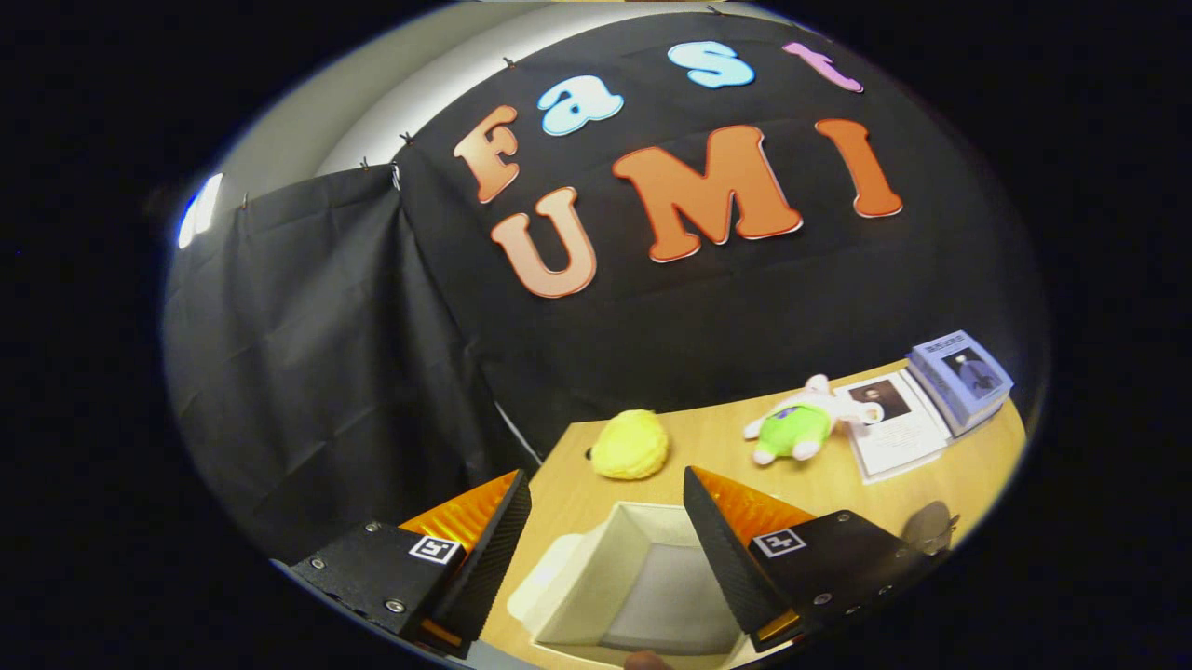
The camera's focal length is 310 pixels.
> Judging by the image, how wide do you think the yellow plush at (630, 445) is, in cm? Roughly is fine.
14cm.
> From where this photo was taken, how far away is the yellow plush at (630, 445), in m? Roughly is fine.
0.52m.
